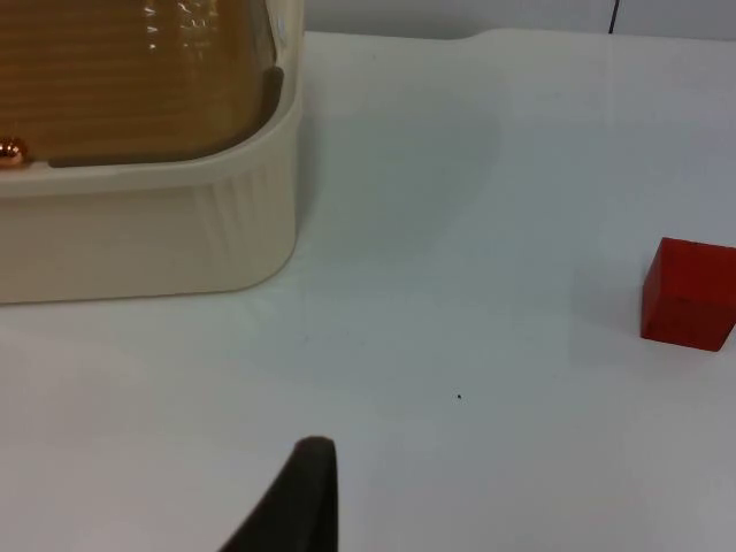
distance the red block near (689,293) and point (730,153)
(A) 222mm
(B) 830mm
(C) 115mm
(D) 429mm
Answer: A
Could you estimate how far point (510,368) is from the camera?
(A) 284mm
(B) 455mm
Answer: B
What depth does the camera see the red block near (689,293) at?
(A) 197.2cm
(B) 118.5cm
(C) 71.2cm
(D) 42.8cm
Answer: D
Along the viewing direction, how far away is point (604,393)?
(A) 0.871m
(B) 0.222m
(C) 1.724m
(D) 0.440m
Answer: D
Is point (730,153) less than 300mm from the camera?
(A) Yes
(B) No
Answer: B
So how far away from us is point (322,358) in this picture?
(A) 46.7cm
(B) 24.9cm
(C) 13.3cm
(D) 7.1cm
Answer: A
